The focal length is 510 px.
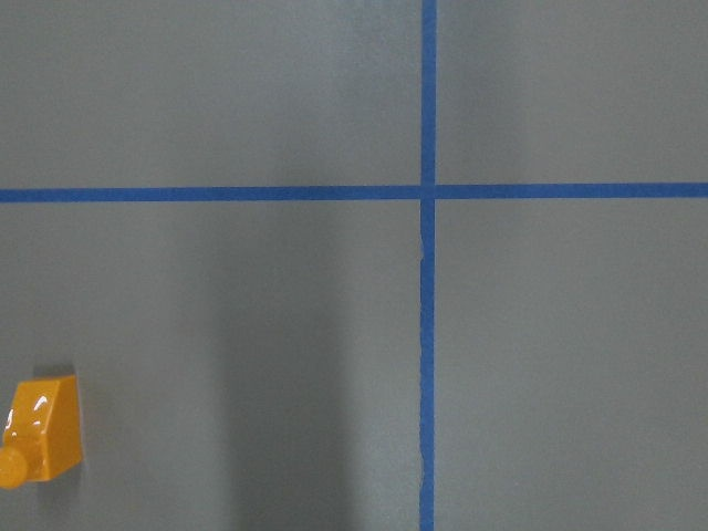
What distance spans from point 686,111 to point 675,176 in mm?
44

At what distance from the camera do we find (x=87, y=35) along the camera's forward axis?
14.58 inches

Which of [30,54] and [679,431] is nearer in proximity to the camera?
[679,431]

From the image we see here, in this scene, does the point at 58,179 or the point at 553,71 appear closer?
the point at 553,71

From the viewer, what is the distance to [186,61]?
0.37 meters

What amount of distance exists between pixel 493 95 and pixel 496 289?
133 millimetres

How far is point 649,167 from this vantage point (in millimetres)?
345

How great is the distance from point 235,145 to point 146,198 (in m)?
0.07

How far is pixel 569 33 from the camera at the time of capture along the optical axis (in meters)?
0.35

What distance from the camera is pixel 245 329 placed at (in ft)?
1.20

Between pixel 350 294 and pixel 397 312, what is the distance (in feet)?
0.12

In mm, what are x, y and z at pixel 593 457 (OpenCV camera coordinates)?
(163, 132, 349)

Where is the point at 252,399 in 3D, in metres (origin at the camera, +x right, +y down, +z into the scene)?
(-0.073, 0.097, 0.364)

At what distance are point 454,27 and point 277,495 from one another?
35.1 centimetres

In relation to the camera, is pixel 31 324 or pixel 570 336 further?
pixel 31 324

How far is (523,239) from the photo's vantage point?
1.151ft

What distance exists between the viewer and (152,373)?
369 mm

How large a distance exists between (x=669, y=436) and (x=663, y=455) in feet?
0.04

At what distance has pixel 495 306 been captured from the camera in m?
0.35

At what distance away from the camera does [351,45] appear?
35.8cm

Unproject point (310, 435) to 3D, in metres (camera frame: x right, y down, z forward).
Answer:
(-0.032, 0.121, 0.362)
